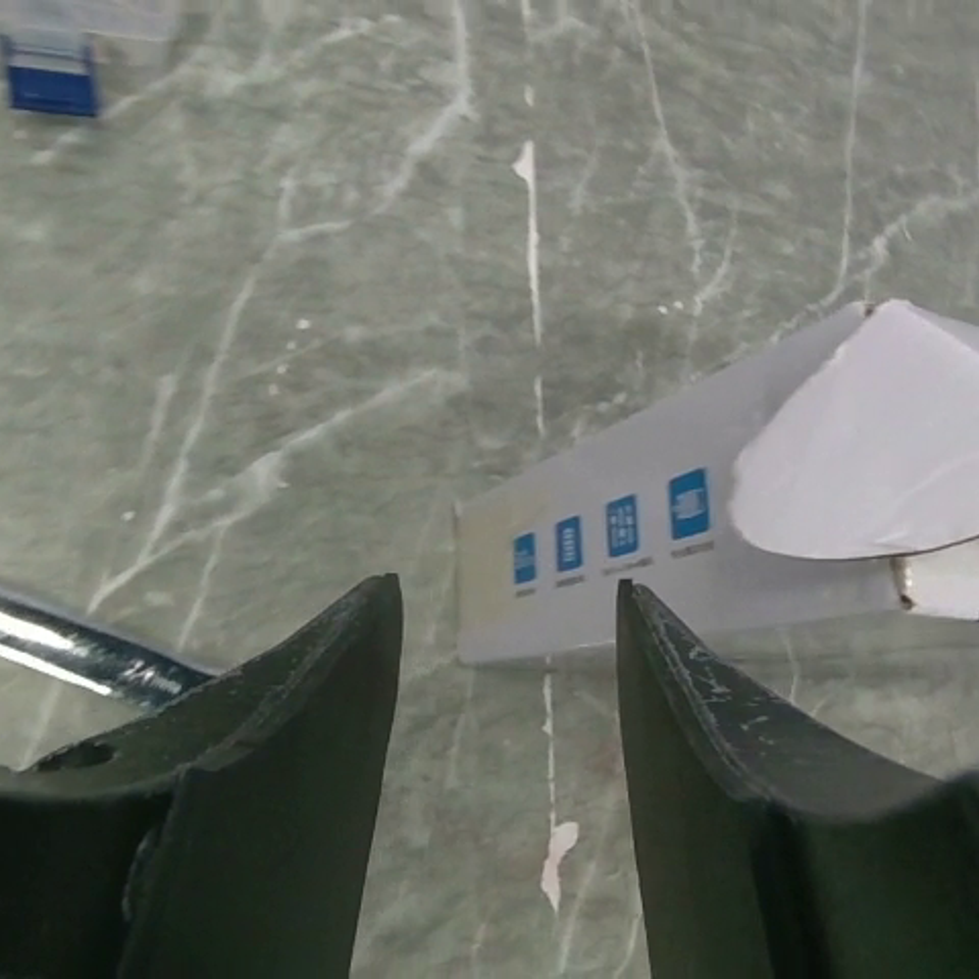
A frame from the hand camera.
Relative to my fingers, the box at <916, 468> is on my right.
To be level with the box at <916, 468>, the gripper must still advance 20 mm.
